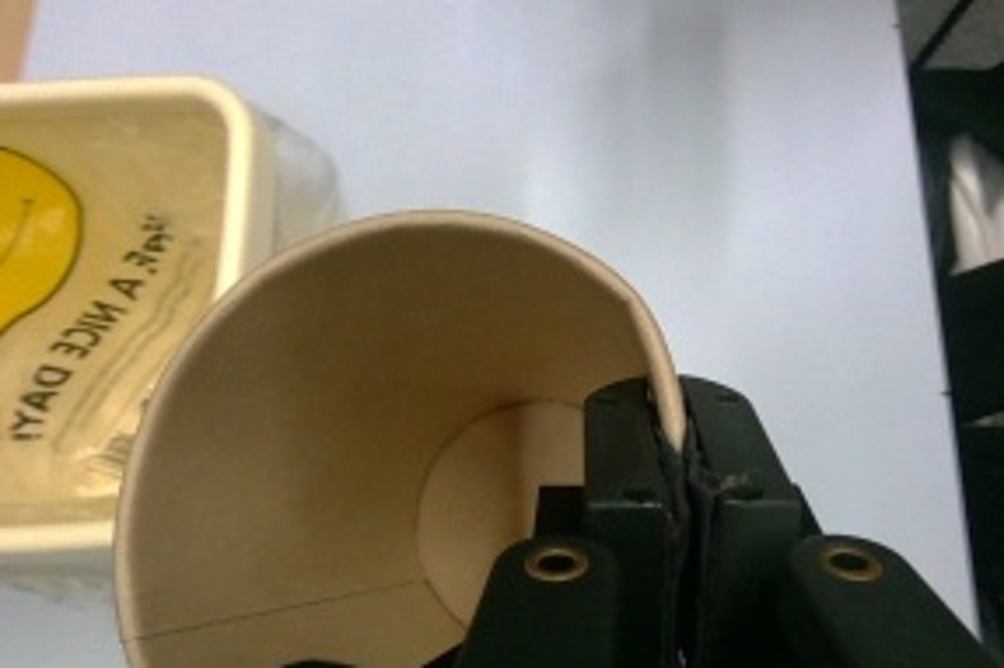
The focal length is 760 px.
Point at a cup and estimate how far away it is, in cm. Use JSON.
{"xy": [362, 421], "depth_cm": 16.2}
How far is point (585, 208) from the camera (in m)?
0.387
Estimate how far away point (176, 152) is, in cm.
27.9
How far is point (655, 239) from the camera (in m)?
0.379
